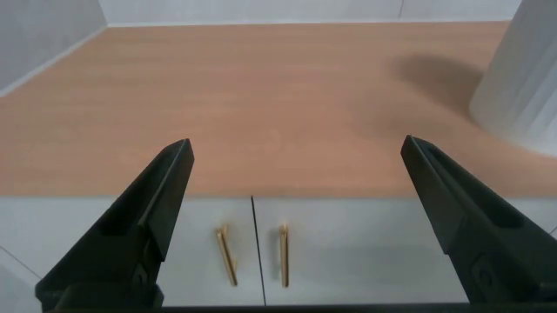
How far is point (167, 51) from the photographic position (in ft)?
1.984

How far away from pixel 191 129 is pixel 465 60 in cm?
54.8

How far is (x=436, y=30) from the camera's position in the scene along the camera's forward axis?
70.0 centimetres

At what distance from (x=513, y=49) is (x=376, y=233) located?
27.4 cm

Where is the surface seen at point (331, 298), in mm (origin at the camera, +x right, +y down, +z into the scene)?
(99, 265, 528)

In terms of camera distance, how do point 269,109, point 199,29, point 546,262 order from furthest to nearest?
point 199,29 → point 269,109 → point 546,262

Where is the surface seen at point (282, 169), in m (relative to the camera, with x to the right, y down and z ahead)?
(0.004, 0.012, 0.314)

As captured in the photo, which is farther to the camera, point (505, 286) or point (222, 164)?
point (222, 164)

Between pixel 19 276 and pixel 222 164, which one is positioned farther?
pixel 19 276

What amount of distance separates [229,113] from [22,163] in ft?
0.833

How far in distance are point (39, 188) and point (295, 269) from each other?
35.1 cm

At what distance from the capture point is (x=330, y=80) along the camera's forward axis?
1.612 feet

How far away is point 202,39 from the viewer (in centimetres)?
66.8

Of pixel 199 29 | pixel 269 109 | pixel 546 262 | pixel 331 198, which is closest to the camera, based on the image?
pixel 546 262

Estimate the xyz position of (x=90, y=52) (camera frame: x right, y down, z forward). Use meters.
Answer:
(-0.412, -0.233, 0.604)

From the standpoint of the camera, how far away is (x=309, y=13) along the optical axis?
750 mm

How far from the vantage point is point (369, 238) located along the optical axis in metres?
0.378

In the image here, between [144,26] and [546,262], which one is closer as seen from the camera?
[546,262]

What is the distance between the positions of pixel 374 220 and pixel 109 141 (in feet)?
1.146

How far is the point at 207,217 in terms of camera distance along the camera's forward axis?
33.9cm

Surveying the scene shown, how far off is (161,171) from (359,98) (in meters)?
0.388

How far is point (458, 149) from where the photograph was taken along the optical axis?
342 mm

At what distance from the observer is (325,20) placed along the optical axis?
76.3 centimetres
